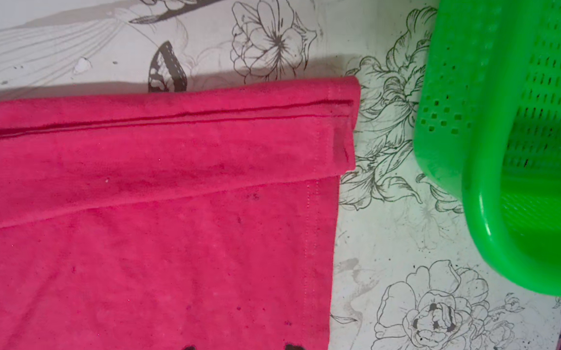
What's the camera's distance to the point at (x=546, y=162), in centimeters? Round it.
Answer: Approx. 28 cm
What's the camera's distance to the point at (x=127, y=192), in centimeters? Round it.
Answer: Approx. 19 cm
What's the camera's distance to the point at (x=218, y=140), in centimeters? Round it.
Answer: Approx. 20 cm
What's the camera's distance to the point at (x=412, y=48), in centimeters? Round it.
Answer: Approx. 24 cm
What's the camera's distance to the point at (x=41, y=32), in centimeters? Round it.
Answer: Approx. 17 cm
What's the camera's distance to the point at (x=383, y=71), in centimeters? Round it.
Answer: Approx. 24 cm
